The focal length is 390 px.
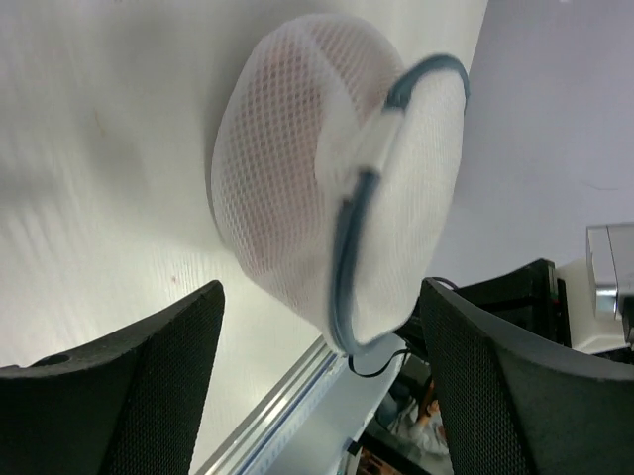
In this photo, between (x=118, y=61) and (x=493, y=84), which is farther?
(x=493, y=84)

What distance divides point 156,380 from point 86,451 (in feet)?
0.076

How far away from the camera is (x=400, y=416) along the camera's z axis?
381.0 centimetres

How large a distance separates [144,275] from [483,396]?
0.171m

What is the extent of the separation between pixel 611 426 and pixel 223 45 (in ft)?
0.661

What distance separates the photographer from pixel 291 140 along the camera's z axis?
0.174 meters

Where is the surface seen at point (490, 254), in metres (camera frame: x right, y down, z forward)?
(0.349, 0.031, 0.801)

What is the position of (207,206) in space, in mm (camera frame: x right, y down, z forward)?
(-66, -19, 221)

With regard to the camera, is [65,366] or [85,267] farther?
[85,267]

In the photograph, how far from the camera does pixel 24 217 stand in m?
0.141

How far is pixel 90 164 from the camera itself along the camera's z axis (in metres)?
0.154

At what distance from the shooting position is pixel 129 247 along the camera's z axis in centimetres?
18.6

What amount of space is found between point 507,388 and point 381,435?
4.232 meters

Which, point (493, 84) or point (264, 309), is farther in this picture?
point (493, 84)

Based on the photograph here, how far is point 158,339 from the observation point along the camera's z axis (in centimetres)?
9.1

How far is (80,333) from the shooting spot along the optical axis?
18.0cm

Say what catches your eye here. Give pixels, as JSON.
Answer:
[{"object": "mesh", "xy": [298, 189]}]

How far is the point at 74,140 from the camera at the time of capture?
146mm
